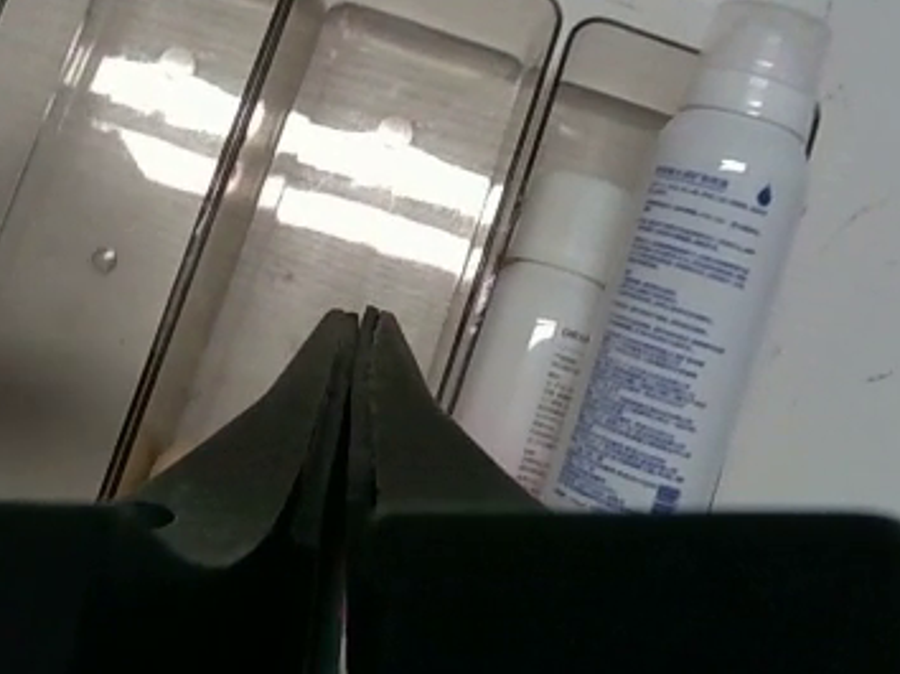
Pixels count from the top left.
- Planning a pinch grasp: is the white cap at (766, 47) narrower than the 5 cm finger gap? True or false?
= True.
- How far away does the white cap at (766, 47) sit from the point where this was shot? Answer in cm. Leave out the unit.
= 26.3
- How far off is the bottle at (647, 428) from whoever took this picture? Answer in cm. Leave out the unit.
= 25.3
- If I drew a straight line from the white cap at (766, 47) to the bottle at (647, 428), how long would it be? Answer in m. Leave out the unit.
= 0.105
